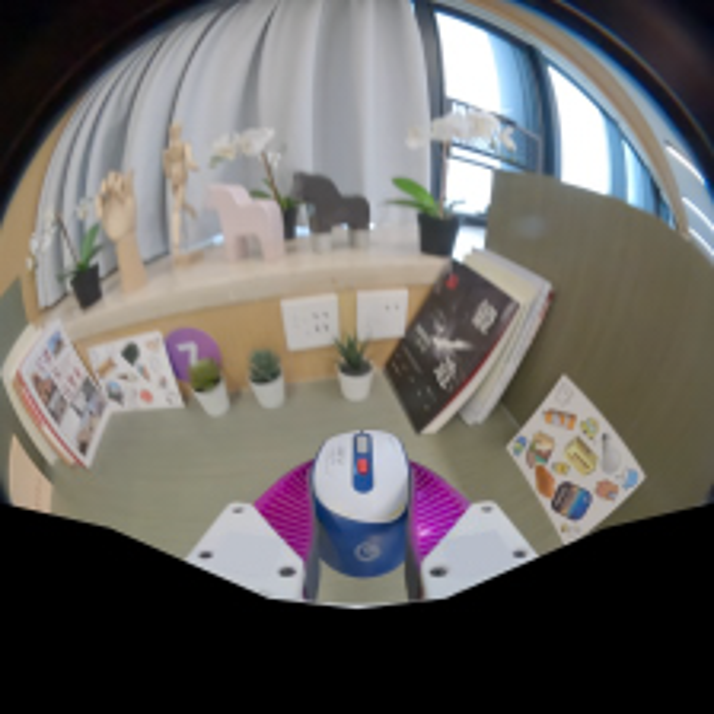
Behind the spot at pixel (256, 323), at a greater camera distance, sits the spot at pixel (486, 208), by 0.560 m.
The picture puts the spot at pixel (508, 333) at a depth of 0.322 m.
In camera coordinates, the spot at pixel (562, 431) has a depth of 0.292 m.
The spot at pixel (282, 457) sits 0.374 m from the camera.
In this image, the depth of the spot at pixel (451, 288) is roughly 0.418 m.
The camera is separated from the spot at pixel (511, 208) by 0.345 m.
